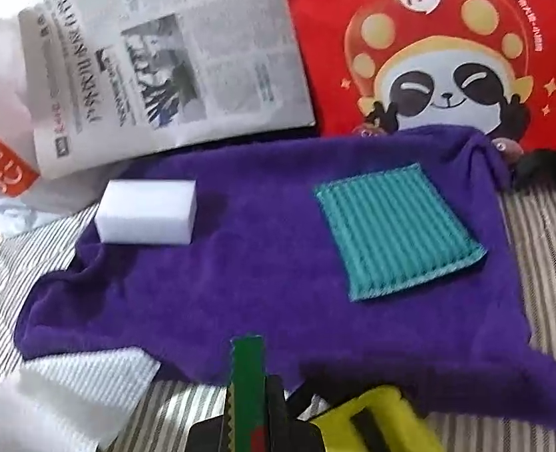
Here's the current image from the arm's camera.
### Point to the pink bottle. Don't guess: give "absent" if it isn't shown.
absent

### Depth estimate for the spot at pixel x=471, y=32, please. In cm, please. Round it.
Somewhere near 26 cm.

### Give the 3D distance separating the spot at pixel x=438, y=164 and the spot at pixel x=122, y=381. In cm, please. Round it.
About 29 cm apart.

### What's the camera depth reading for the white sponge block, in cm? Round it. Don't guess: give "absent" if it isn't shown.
The depth is 33 cm.

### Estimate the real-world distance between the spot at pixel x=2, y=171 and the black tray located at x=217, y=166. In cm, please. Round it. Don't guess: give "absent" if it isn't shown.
absent

